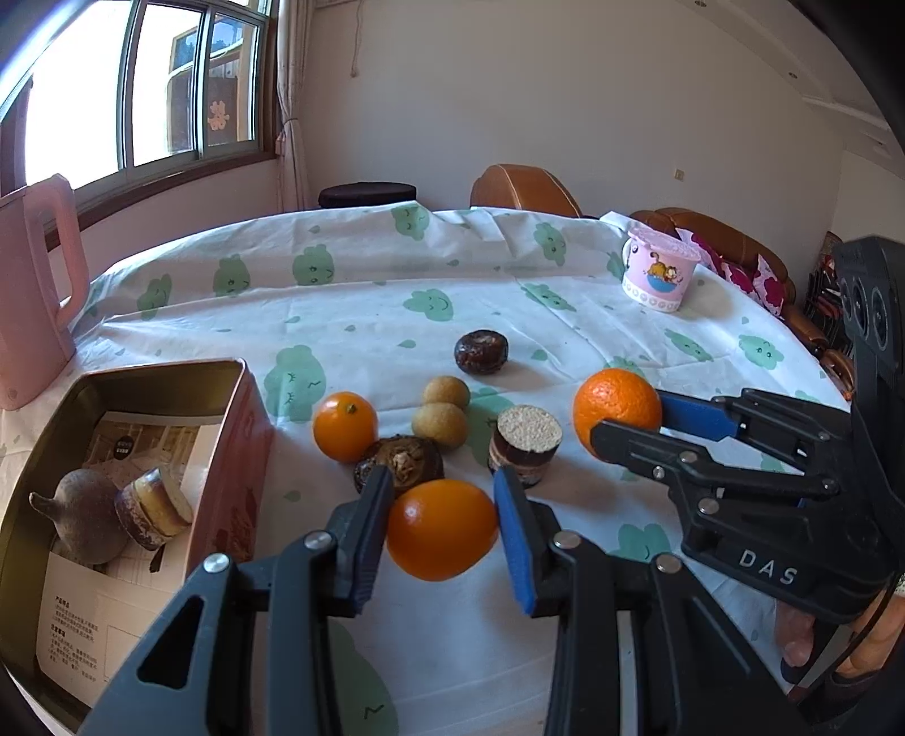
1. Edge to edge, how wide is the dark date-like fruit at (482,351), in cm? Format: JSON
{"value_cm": 4}
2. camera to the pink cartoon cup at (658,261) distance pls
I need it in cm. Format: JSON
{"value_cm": 33}
